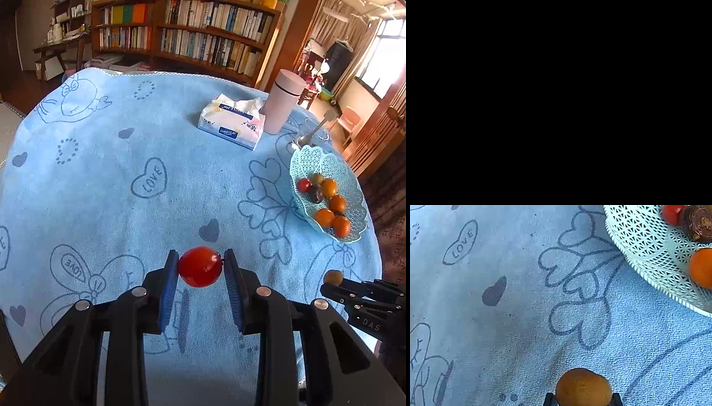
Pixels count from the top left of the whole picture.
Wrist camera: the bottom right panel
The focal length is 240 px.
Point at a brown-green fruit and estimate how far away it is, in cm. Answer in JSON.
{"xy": [583, 392], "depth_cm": 10.5}
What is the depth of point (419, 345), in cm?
26.8
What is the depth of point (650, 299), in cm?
20.3
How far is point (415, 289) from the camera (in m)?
0.305
